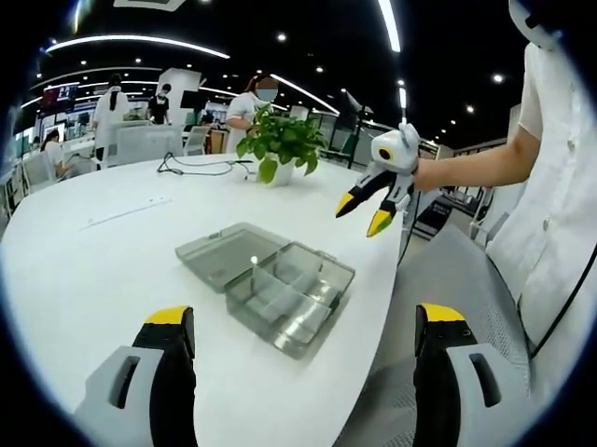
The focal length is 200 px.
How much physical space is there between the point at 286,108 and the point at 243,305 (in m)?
6.025

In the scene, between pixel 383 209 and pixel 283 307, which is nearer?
pixel 283 307

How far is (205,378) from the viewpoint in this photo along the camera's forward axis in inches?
5.24

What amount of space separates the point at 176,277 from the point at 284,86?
5865 millimetres

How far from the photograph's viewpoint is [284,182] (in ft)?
2.583

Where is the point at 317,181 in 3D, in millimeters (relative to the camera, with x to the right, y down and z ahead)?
(80, -220, 1028)

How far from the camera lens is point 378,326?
9.82 inches

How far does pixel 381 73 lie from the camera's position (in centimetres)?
302.6

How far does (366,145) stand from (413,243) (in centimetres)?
355.1

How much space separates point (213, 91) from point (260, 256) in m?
5.972

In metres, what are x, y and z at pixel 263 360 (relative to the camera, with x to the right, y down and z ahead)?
(-0.043, 0.152, 0.174)

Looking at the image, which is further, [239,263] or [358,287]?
[358,287]

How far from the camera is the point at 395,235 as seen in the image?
1.940 feet

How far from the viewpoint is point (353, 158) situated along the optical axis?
2.137 m

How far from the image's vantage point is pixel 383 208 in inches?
11.76

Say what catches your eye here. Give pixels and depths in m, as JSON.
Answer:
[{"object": "box", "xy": [281, 293], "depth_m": 0.239}]

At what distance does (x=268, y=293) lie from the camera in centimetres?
25.8

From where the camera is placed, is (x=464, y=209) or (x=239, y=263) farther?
(x=464, y=209)
